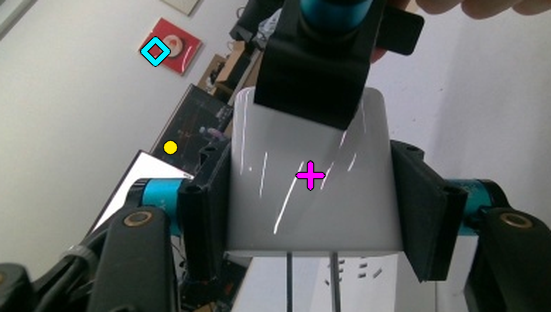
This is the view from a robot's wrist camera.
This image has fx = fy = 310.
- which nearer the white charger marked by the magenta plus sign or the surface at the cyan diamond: The white charger marked by the magenta plus sign
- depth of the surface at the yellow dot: 1.72 meters
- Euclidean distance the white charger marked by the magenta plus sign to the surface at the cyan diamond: 2.97 meters
